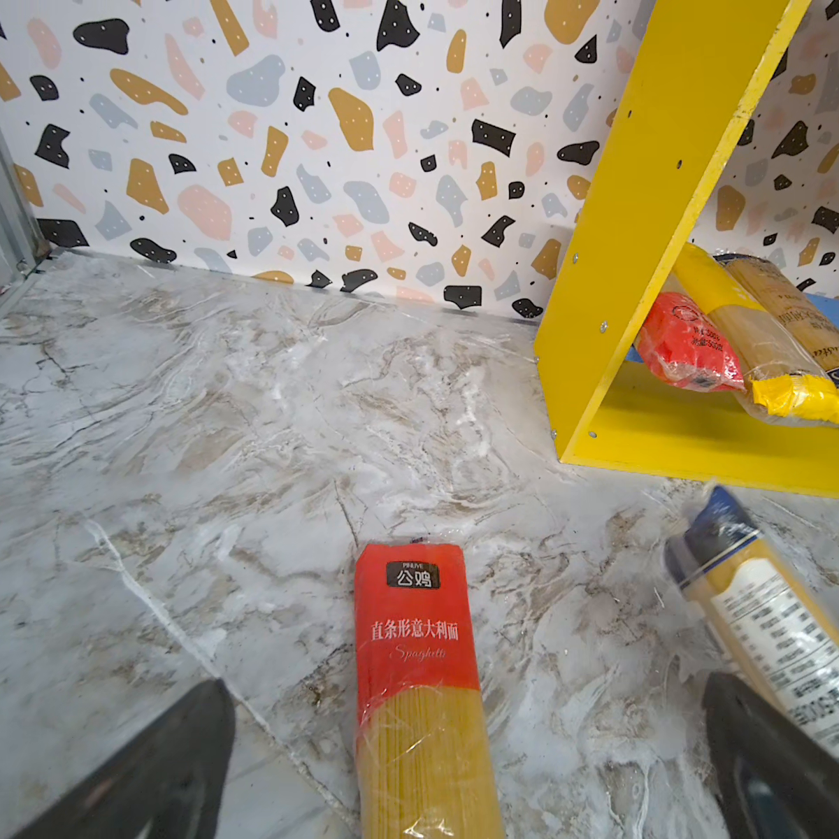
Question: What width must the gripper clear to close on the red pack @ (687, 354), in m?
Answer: Approx. 0.081 m.

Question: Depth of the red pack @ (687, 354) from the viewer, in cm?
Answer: Approx. 35.9 cm.

